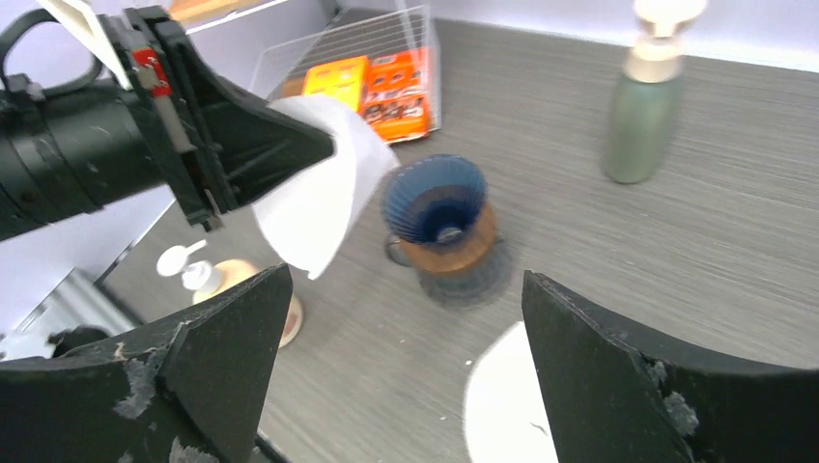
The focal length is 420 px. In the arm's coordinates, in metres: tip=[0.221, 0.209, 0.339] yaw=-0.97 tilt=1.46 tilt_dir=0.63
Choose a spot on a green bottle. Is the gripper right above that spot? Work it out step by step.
Green bottle: pixel (646, 98)
Spot straight below the gripper: (506, 421)
Error right in the image ≈ 0.179 m
Error up in the image ≈ 0.258 m
Image right, in the arm's axes = (cos(yaw), sin(yaw)) = (cos(-0.97), sin(-0.97)) = (0.565, -0.825)
Image up, in the arm's axes = (-sin(yaw), cos(yaw)) = (0.825, 0.565)
Move = error right · image right + error up · image up = 0.179 · (0.565, -0.825) + 0.258 · (0.825, 0.565) = (0.314, -0.002) m
New position = tip + move = (0.221, 0.209) + (0.314, -0.002) = (0.535, 0.207) m
Length of the move = √(0.314² + (-0.002)²) = 0.314 m
Lined up (within 0.02 m)? 0.314 ≥ 0.02, so no
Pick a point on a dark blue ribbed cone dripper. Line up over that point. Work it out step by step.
Dark blue ribbed cone dripper: pixel (436, 188)
Spot straight below the gripper: (506, 421)
Error right in the image ≈ -0.031 m
Error up in the image ≈ 0.196 m
Image right, in the arm's axes = (cos(yaw), sin(yaw)) = (cos(-0.97), sin(-0.97)) = (0.565, -0.825)
Image up, in the arm's axes = (-sin(yaw), cos(yaw)) = (0.825, 0.565)
Move = error right · image right + error up · image up = -0.031 · (0.565, -0.825) + 0.196 · (0.825, 0.565) = (0.144, 0.136) m
New position = tip + move = (0.221, 0.209) + (0.144, 0.136) = (0.365, 0.345) m
Length of the move = √(0.144² + 0.136²) = 0.198 m
Lined up before the move (within 0.02 m)? 0.198 ≥ 0.02, so no
